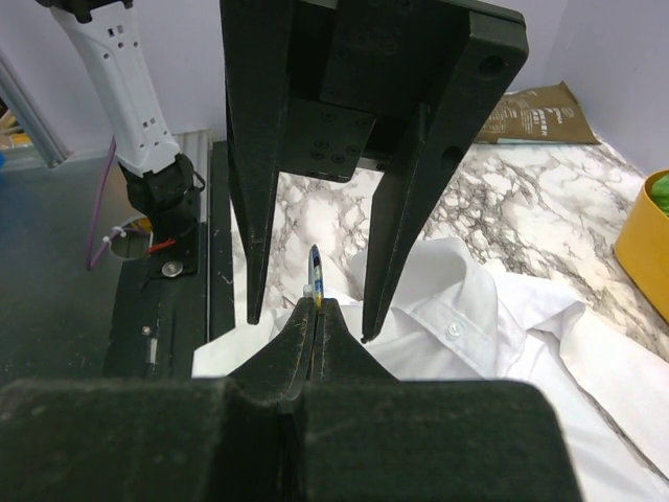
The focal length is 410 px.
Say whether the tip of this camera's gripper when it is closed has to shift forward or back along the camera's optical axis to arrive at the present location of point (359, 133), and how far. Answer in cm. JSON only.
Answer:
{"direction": "forward", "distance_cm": 2.7}

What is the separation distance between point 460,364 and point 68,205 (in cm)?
70.5

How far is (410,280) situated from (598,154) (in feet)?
1.81

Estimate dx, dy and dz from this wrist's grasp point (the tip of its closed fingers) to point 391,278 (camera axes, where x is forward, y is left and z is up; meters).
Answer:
(0.014, -0.027, 0.010)

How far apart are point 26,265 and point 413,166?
68.9 cm

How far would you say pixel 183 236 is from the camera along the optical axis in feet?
2.09

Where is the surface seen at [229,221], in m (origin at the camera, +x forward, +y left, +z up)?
(0.671, 0.176, 0.052)

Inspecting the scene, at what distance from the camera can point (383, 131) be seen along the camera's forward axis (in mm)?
182

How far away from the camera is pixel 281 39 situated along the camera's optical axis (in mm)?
120

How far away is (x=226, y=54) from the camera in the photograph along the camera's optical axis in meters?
0.12

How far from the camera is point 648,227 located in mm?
495

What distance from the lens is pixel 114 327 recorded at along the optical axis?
21.10 inches

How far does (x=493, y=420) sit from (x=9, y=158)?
1043mm

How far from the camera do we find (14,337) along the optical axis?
20.96 inches

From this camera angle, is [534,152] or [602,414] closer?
[602,414]

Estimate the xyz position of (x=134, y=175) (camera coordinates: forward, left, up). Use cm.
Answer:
(52.7, 26.2, 10.1)

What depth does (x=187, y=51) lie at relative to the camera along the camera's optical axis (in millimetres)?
733

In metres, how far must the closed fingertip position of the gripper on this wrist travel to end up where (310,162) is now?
0.08

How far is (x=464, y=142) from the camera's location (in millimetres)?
145

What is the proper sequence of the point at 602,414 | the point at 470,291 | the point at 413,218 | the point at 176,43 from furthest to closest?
1. the point at 176,43
2. the point at 602,414
3. the point at 470,291
4. the point at 413,218

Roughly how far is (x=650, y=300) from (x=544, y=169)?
28.8 cm

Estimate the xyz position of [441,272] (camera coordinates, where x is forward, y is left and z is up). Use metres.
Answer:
(0.377, -0.096, -0.018)

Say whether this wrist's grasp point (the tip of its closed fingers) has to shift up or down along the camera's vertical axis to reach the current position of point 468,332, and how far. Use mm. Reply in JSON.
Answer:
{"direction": "down", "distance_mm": 43}

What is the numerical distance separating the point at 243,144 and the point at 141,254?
55.2 cm

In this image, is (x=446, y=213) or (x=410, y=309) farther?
(x=446, y=213)

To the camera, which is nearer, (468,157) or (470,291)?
(470,291)

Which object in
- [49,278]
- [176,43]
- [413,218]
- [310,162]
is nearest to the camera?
[413,218]
